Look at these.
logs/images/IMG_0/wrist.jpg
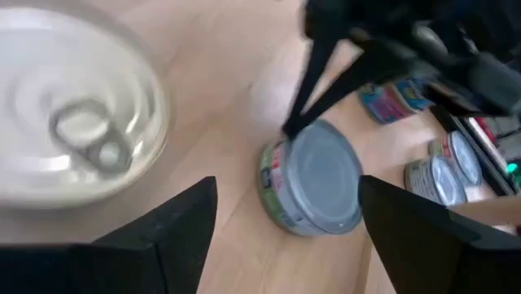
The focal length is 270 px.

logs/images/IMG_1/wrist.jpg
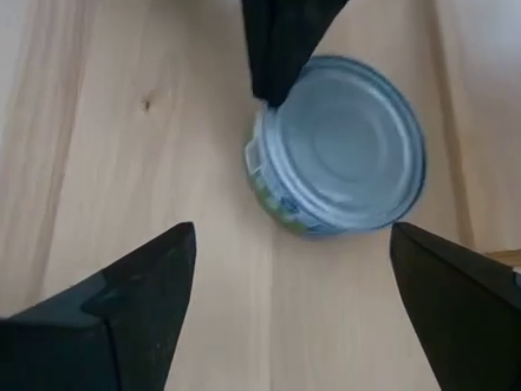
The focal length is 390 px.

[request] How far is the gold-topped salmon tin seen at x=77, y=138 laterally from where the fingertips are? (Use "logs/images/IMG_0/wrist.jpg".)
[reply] Looks like 8.0 centimetres left.
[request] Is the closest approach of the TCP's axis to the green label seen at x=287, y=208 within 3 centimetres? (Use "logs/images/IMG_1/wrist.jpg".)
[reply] Yes
